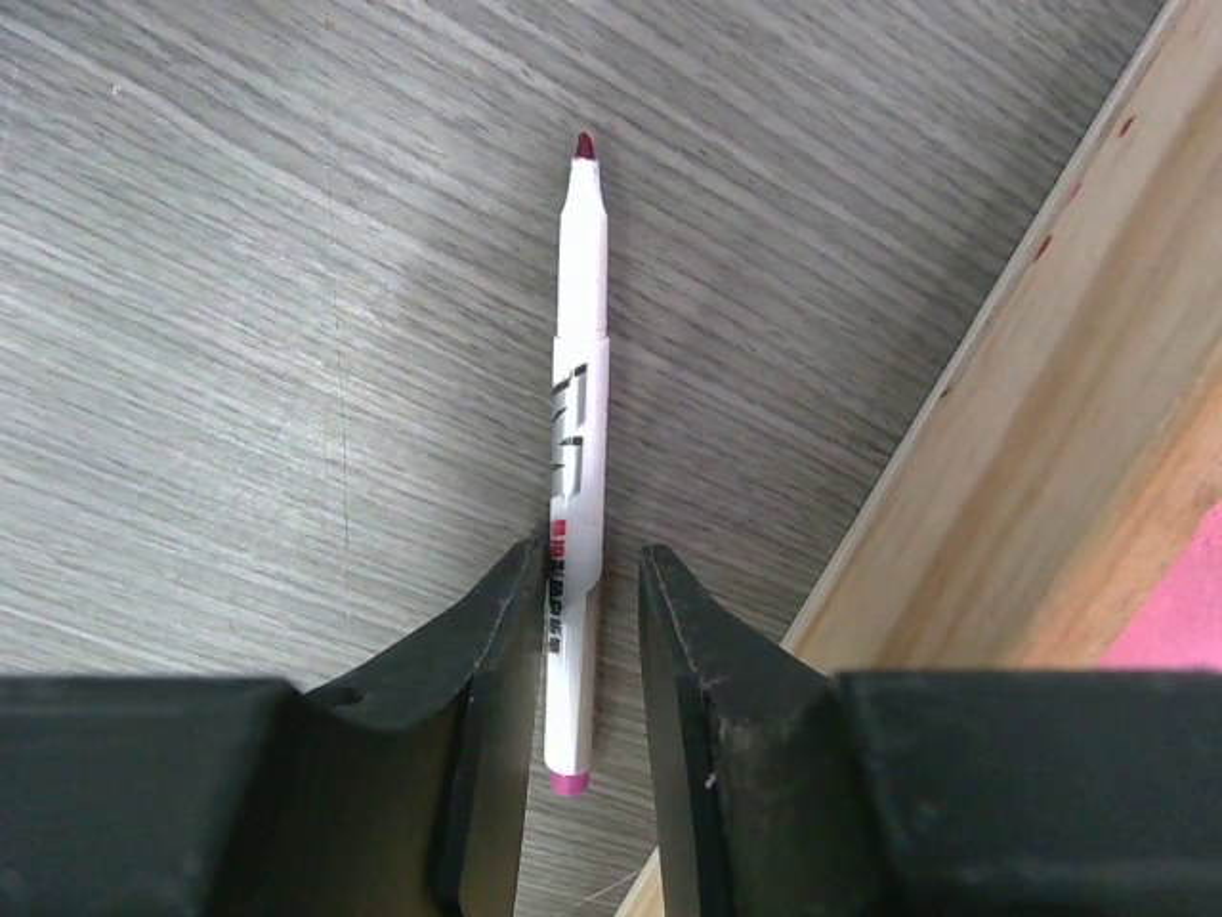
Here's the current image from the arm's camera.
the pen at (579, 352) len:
13 cm
